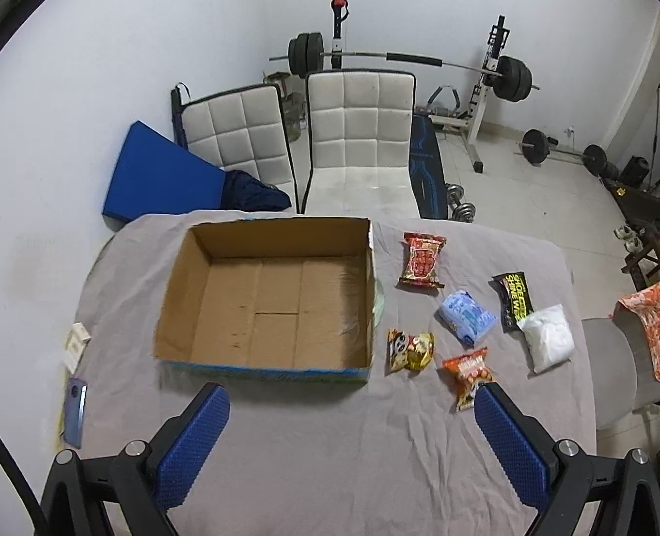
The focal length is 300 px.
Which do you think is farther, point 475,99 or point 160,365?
point 475,99

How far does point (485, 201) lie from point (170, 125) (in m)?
1.606

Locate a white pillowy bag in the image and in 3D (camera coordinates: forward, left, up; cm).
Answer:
(546,339), at (40.2, -37.6, -11.7)

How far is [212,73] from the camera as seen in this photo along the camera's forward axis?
1017mm

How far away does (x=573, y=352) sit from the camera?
0.388 metres

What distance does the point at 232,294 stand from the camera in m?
0.494

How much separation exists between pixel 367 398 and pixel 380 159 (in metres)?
0.924

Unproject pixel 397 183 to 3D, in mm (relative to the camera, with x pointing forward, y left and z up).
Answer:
(1036, -241, 313)

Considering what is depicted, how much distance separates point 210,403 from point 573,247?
6.450 ft

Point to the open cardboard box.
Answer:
[272,303]

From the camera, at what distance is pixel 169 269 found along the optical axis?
0.524 meters

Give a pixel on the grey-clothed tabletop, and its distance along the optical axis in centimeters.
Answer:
[330,463], 33.8 centimeters

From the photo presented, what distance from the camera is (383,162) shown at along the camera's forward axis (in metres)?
1.077

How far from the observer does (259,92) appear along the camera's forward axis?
32.65 inches

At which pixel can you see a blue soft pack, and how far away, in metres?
(466, 317), 0.442 metres

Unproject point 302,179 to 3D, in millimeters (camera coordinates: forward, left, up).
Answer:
(1118, 112, 349)

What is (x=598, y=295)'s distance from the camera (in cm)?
114.7

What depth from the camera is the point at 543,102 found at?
5.147ft

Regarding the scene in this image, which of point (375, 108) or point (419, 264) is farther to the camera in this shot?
point (375, 108)

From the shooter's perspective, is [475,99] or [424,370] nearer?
[424,370]

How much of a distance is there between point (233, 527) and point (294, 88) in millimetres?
2147
